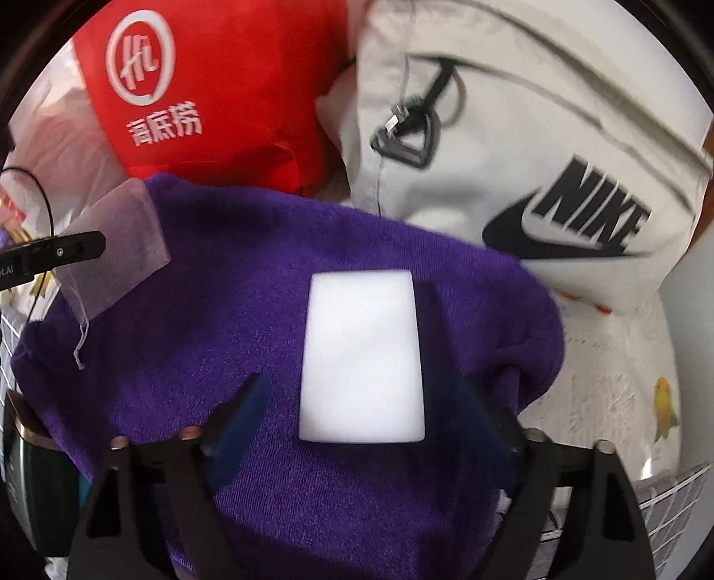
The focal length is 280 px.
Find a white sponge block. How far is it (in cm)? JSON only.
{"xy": [360, 393], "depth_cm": 10.6}
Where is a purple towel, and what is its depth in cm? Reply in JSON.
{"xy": [306, 510], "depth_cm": 10.4}
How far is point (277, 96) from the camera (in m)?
0.12
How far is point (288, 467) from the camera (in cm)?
11.5
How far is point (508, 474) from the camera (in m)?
0.06
